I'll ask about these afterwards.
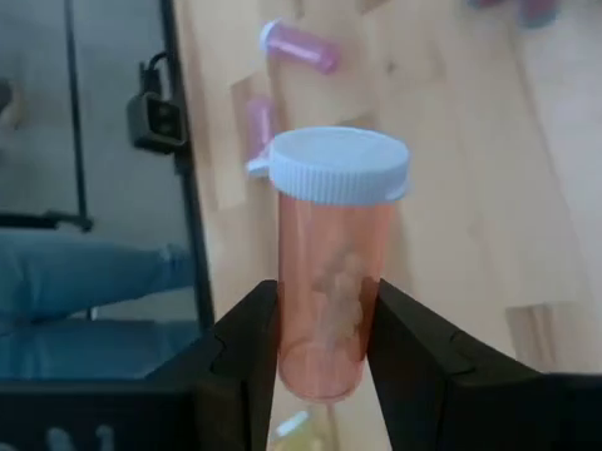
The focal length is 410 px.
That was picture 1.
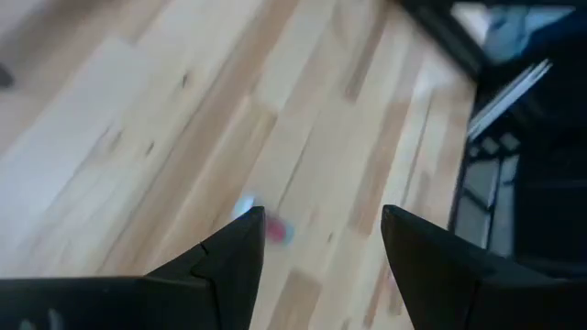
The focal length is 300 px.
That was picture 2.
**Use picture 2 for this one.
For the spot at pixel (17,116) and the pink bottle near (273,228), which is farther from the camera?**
the pink bottle near (273,228)

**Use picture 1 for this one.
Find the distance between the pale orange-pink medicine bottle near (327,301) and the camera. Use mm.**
about 85mm

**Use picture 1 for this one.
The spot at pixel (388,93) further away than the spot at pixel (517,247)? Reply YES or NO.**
YES

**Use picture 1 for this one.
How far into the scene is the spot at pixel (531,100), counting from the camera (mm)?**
about 252mm

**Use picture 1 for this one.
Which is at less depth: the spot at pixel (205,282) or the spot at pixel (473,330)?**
the spot at pixel (473,330)

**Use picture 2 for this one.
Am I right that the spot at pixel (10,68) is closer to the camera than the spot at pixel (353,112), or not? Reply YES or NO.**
YES

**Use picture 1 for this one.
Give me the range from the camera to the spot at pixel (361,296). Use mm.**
about 87mm

